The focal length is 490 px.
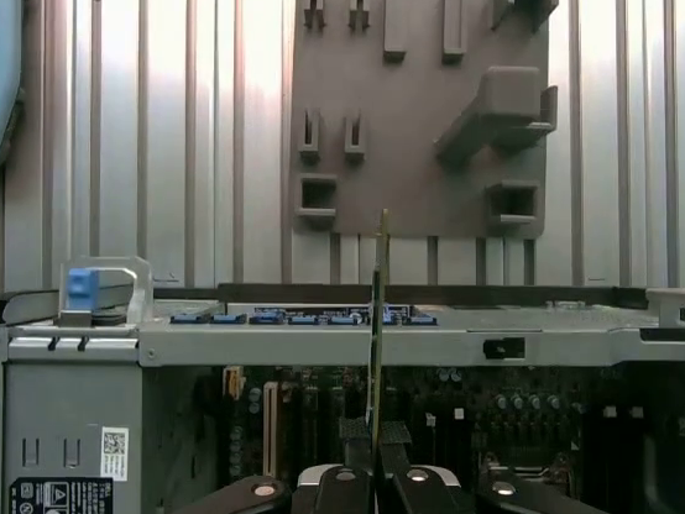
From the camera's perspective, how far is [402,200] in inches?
15.57

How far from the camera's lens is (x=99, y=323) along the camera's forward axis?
0.798 ft

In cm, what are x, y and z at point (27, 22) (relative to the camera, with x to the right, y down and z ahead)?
(-26.1, -19.4, 40.0)

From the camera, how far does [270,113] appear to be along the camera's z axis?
401 mm

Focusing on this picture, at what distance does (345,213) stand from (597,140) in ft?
0.712

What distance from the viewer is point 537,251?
0.401 metres

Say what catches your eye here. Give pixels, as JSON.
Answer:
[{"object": "ram", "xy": [380, 310]}]

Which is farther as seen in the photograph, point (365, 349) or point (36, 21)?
point (36, 21)

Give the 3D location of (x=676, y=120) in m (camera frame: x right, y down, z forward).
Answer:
(0.278, -0.113, 0.403)

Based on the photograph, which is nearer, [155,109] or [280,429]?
[280,429]

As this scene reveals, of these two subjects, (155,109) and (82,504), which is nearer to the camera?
(82,504)

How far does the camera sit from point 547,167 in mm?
401

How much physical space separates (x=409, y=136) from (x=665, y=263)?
0.773 ft

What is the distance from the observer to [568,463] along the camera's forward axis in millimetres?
378

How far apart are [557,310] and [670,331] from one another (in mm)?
94

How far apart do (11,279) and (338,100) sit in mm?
305

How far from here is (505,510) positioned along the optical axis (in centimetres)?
10.3

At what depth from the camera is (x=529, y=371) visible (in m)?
0.380
